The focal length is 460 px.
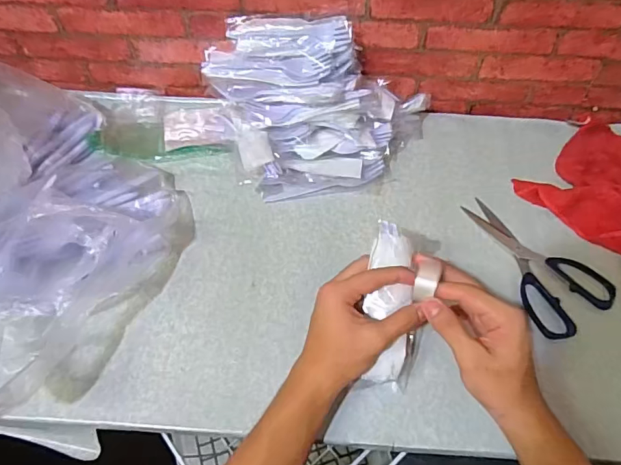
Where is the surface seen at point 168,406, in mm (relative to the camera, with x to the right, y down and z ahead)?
(-130, 160, 427)

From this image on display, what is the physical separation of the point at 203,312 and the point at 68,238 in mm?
158

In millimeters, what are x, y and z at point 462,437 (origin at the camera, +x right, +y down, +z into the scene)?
(137, 185, 408)

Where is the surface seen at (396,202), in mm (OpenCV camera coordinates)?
(104, -37, 553)

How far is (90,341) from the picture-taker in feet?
1.501

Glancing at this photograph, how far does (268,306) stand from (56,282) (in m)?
0.212

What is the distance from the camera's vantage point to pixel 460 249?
0.520m

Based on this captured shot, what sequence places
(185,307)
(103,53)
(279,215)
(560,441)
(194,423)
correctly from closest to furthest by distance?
(560,441)
(194,423)
(185,307)
(279,215)
(103,53)

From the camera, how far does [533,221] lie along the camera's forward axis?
21.06 inches

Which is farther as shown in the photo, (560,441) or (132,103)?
(132,103)

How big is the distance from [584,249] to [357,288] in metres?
0.291

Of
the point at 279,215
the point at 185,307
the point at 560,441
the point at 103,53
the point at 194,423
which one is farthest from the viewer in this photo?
the point at 103,53

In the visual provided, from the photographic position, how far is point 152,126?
24.30 inches

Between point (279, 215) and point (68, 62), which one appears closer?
point (279, 215)

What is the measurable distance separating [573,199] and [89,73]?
2.113ft

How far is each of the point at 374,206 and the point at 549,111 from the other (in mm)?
306

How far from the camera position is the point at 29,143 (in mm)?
565

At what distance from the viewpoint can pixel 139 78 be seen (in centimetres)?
64.0

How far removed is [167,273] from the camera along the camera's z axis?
0.503 m

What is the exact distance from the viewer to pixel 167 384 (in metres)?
0.438

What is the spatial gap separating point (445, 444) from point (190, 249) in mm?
328

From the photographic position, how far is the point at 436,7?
0.529 m
